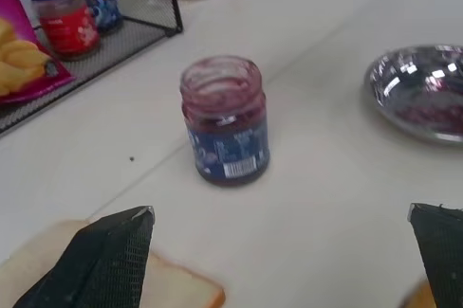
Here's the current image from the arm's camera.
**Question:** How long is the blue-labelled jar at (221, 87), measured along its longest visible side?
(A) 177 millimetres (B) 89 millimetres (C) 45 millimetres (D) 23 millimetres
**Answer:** (B) 89 millimetres

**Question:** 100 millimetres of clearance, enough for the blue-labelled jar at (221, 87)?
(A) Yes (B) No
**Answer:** (A) Yes

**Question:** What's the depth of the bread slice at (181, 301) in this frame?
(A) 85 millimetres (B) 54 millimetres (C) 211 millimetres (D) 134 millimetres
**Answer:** (C) 211 millimetres

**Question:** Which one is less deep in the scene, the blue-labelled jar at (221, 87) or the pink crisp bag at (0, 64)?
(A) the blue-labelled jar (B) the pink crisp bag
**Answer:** (A) the blue-labelled jar

